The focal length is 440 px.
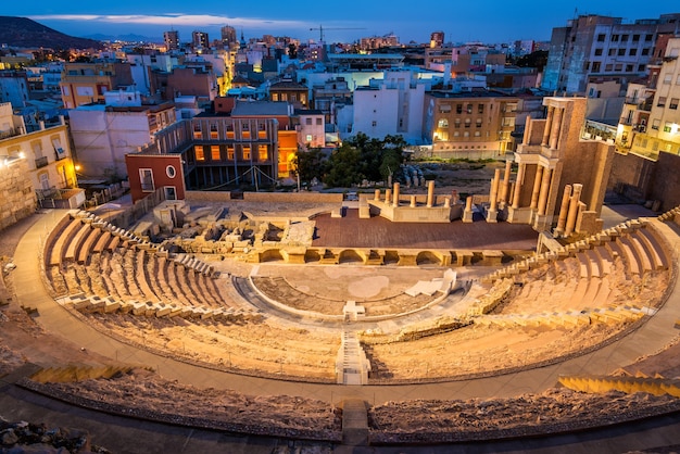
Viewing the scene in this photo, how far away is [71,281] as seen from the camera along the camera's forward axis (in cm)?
1775

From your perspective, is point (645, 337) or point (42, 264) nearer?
point (645, 337)

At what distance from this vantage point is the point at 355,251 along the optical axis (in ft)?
87.8

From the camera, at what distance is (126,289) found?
19.1m

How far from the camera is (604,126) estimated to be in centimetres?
5109

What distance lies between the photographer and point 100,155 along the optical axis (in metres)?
45.6

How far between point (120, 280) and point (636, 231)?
81.2 ft

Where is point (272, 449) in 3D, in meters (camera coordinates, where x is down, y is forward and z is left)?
(3.91, 7.75, 1.20)

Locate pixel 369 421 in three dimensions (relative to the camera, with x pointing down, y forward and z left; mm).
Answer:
(4109, 9281, -630)

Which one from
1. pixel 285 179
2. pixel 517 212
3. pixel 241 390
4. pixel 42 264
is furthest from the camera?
pixel 285 179

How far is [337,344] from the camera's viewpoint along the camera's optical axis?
16.9m

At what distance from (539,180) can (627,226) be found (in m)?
7.43

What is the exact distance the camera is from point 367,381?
40.4 feet

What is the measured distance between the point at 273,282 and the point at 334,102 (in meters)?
49.5

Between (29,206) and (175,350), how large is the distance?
14352 millimetres

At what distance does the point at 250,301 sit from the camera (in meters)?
22.4

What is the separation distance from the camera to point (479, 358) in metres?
14.3

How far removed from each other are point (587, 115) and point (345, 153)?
115 feet

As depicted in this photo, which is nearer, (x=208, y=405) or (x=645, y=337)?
(x=208, y=405)

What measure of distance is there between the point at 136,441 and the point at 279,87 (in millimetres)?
67967

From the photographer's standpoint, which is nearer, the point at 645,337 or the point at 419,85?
the point at 645,337

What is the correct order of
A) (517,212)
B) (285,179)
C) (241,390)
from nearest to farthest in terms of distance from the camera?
(241,390) → (517,212) → (285,179)

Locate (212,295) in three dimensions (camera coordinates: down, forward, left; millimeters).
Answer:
(3473, 22172, 6426)
